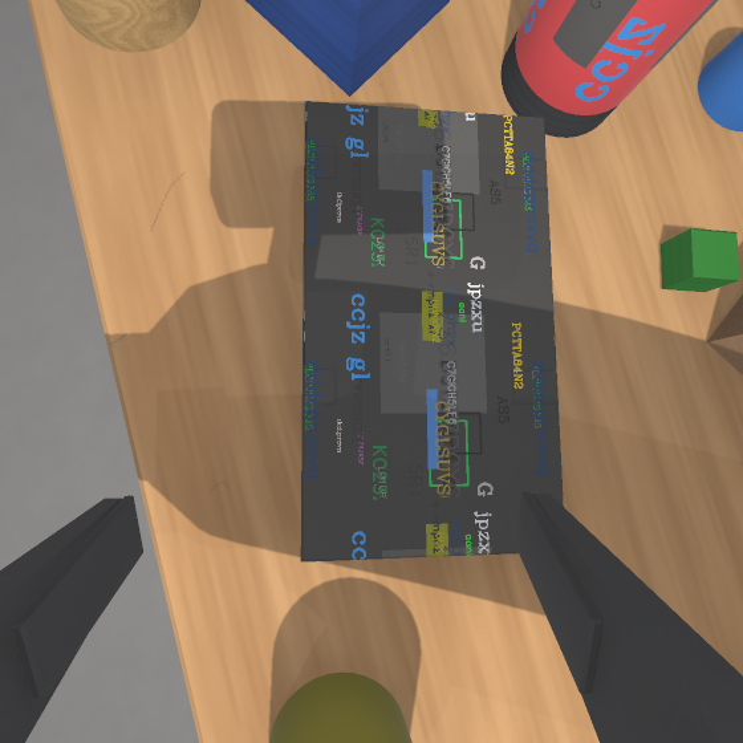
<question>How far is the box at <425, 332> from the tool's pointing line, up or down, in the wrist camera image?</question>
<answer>Up 3 cm.</answer>
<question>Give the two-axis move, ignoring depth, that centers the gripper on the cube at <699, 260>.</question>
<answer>Right 13 cm / up 5 cm.</answer>
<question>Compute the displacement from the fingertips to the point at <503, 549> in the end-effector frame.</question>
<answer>Right 5 cm / down 4 cm / forward 4 cm.</answer>
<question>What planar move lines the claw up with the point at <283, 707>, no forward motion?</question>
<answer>Left 2 cm / down 10 cm.</answer>
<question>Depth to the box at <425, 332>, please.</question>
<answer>About 16 cm.</answer>
